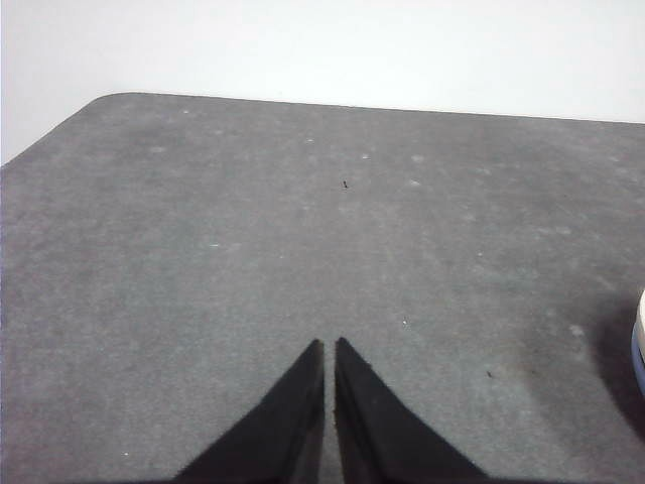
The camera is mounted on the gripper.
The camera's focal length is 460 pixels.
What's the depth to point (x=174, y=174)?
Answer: 477 mm
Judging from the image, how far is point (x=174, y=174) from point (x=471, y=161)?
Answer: 347 mm
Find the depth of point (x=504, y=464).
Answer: 230 mm
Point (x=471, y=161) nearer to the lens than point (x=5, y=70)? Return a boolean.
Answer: True
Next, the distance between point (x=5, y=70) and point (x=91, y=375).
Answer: 607 mm
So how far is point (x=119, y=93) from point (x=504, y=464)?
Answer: 701 mm
